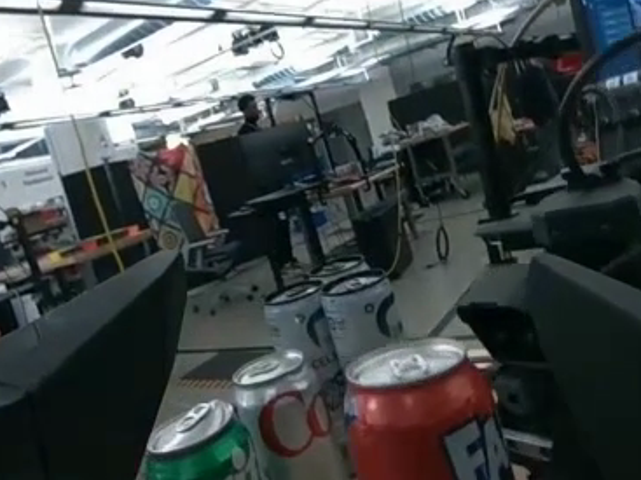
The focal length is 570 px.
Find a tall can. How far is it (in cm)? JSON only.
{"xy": [425, 428], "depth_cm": 21.3}
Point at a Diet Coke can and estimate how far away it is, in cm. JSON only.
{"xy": [358, 297], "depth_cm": 42.1}
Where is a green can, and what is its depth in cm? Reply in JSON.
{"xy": [199, 445], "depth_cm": 32.3}
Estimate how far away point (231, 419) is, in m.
0.34
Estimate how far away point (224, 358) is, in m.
3.69
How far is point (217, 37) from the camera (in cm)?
522.8
